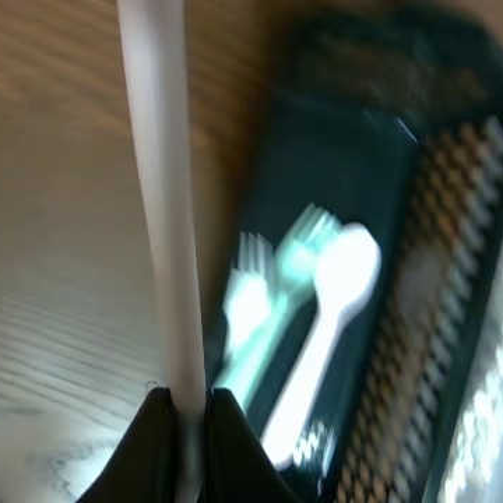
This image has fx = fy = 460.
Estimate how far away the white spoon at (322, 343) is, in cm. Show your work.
Actual size ≈ 16.1 cm
Opposite edges: (285, 464), (360, 225)
Apparent size = √((360 − 285)² + (464 − 225)²) = 250 px
Depth = focal length × actual size ÷ apparent size = 460 × 16.1 ÷ 250 = 29.6 cm
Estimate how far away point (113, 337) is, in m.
0.287
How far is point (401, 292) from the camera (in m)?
0.288
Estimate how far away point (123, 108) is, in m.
0.275
